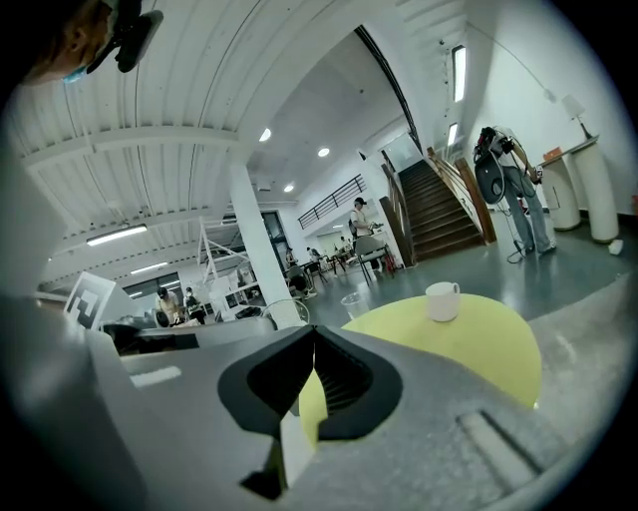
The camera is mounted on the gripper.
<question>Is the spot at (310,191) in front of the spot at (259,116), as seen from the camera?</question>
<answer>no</answer>
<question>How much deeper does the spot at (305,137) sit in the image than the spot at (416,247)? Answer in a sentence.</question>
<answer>I'd say 262 centimetres.</answer>
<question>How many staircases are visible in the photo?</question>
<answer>There is one staircase visible.</answer>
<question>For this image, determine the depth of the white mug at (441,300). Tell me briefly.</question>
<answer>About 32 centimetres from the camera.</answer>
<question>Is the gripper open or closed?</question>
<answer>The gripper appears closed or nearly closed, as its tips meet.</answer>
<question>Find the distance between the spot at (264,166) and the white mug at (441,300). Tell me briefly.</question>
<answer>Roughly 730 centimetres.</answer>
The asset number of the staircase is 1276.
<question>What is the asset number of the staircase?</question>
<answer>The asset number of the staircase is 1276.</answer>
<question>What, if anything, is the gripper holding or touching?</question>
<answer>The gripper does not appear to be holding or touching any object.</answer>
